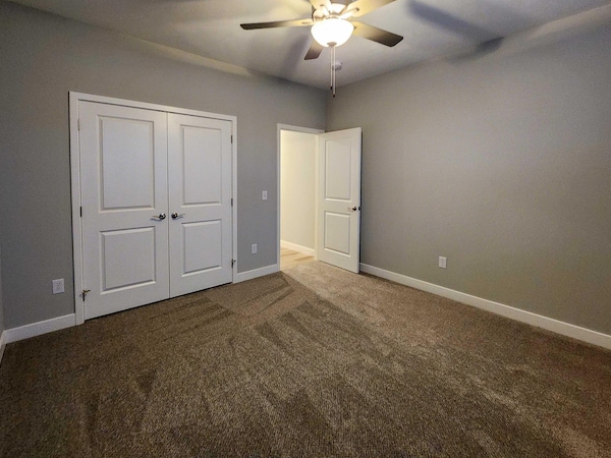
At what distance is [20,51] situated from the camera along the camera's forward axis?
247 centimetres

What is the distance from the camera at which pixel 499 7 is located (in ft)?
8.21

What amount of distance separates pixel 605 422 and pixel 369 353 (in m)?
1.33

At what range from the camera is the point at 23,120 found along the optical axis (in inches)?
98.2

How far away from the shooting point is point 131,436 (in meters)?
1.59

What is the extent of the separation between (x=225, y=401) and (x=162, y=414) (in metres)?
0.34

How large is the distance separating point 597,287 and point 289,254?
397 cm

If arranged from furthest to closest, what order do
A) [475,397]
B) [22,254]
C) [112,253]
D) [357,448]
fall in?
[112,253], [22,254], [475,397], [357,448]

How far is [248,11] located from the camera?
2.54 meters

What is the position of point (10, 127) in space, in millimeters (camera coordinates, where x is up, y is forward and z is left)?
(778, 2446, 2267)

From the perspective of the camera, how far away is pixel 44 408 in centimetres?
178

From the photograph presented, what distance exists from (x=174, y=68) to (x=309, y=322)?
2.87 metres

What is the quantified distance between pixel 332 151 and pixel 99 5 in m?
3.00

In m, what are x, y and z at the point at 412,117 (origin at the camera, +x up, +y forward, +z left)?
(1.31, 3.81, -1.26)

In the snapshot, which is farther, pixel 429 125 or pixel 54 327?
pixel 429 125

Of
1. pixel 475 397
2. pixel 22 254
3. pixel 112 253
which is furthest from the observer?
pixel 112 253

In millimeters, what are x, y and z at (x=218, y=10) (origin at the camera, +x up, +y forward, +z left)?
(1717, 2541, 686)

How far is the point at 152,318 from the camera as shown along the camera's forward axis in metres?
2.97

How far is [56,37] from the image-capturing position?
2617 millimetres

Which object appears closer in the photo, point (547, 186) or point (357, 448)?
point (357, 448)

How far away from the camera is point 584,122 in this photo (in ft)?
8.60

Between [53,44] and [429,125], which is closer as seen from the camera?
[53,44]

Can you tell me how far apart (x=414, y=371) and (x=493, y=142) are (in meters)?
2.32
